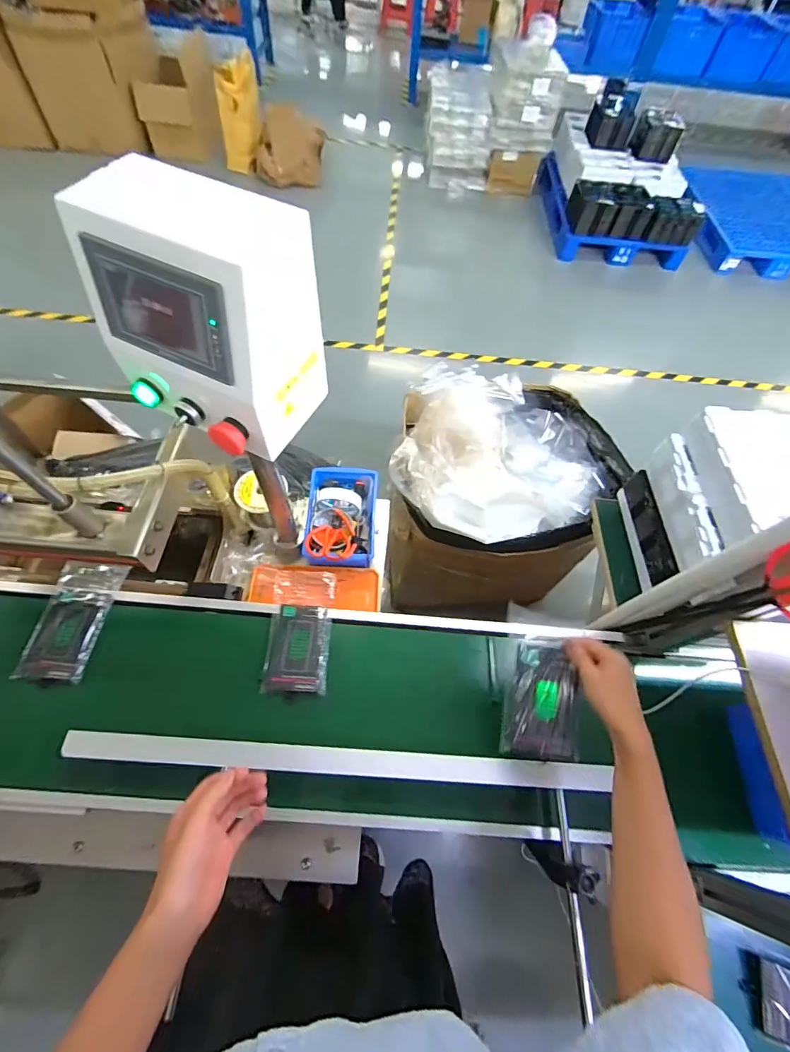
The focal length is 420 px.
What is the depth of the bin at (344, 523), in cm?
85.6
